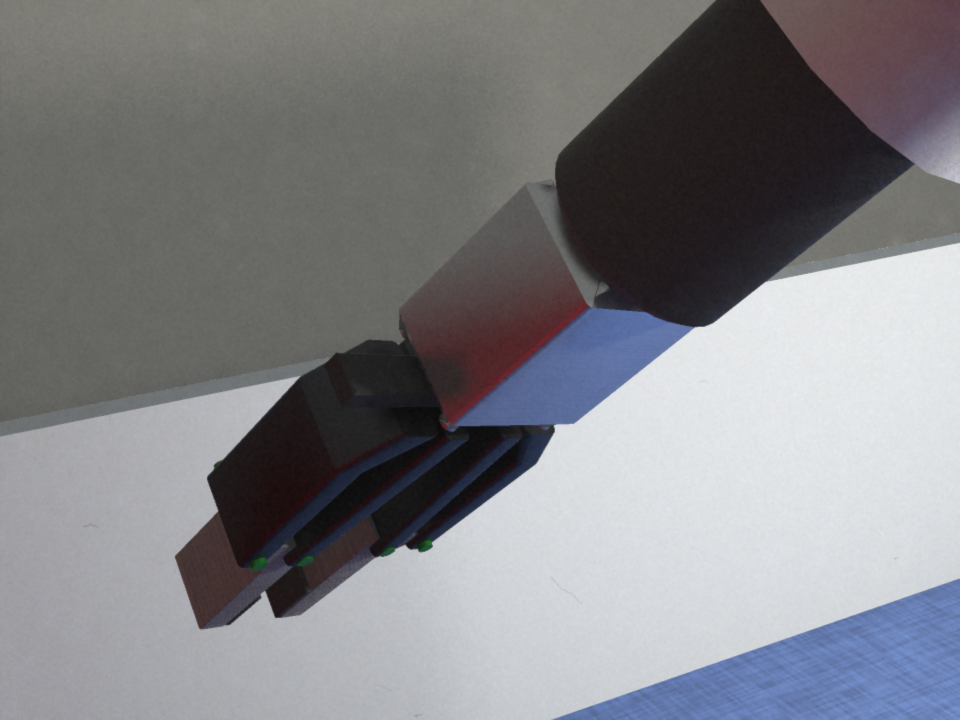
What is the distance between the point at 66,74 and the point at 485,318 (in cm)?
212.7

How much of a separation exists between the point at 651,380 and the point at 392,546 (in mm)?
454

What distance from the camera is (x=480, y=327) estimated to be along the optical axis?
0.998ft

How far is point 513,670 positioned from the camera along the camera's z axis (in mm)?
820

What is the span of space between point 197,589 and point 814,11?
9.27 inches

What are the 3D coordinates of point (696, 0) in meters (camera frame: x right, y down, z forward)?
(0.414, -0.687, 2.591)

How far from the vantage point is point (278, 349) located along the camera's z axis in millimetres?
2521

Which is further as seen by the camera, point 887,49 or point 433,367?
point 433,367

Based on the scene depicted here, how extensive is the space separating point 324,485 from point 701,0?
2429mm

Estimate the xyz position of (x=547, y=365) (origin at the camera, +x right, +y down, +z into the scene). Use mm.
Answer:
(15, 1, 302)

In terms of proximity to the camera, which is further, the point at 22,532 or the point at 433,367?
the point at 22,532

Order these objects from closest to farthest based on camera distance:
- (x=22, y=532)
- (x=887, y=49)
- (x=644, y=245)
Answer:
(x=887, y=49), (x=644, y=245), (x=22, y=532)

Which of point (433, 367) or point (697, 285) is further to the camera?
point (433, 367)

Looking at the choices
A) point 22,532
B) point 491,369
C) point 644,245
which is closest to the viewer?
point 644,245

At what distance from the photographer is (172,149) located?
2.35 metres

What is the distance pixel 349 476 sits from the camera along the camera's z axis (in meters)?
0.32

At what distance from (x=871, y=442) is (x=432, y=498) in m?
0.62

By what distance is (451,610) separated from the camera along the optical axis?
2.581ft

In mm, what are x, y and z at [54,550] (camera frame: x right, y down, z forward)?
(-208, 93, 665)

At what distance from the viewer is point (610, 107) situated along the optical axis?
287mm

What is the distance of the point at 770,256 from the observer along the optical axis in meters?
0.28

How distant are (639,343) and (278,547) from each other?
106 millimetres

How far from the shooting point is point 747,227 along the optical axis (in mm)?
269
